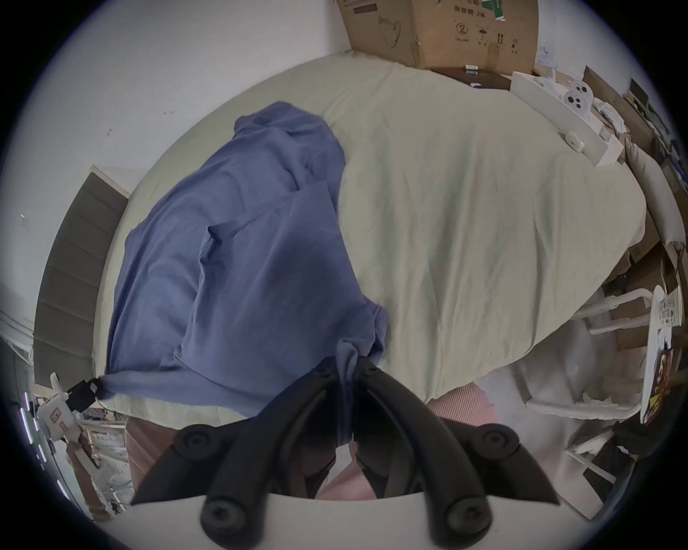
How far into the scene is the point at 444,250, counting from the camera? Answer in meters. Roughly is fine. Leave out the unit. 0.16
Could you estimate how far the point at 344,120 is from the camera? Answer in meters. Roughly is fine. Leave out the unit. 0.26
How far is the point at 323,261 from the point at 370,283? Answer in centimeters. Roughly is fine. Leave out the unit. 4
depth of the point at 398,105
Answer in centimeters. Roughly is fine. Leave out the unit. 26
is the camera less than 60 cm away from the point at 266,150 Yes
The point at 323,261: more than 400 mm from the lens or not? No
